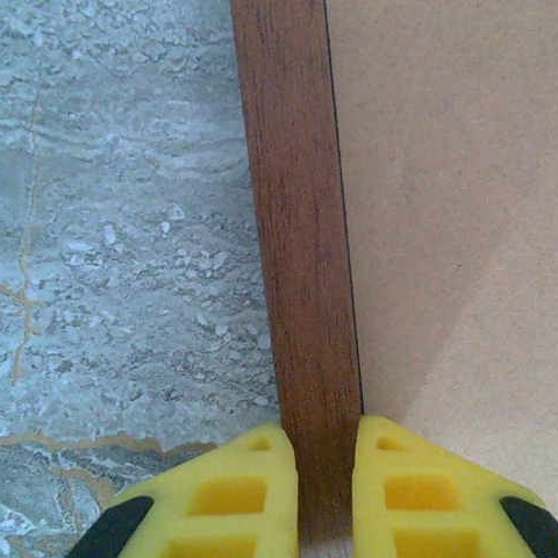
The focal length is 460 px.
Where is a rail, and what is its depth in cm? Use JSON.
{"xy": [295, 233], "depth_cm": 8.1}
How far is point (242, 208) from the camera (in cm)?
9.2
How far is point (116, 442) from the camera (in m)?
0.096
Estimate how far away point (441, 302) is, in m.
0.101
